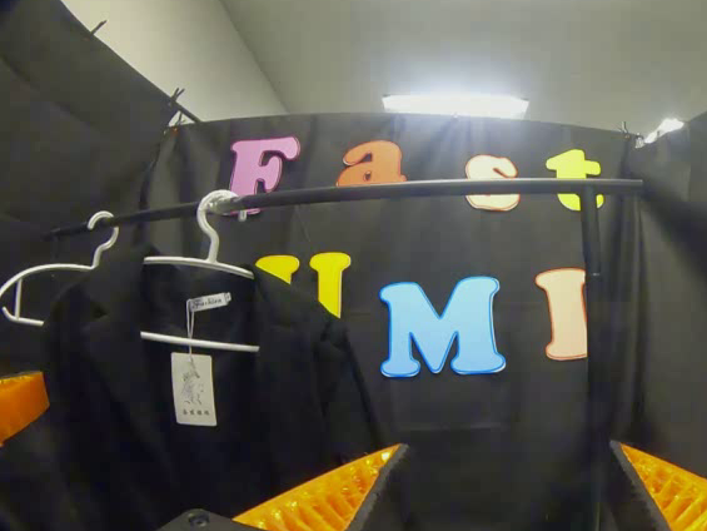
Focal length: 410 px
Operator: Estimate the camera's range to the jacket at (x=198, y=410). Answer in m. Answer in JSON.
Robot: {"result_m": 0.42}
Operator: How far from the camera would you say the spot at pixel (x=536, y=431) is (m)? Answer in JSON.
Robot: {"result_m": 0.92}
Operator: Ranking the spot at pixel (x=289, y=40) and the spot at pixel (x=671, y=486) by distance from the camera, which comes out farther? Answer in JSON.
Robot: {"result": "spot at pixel (x=289, y=40)"}
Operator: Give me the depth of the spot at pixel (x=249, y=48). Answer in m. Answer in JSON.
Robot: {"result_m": 2.41}
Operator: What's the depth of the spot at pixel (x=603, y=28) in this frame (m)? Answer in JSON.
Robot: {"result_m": 1.67}
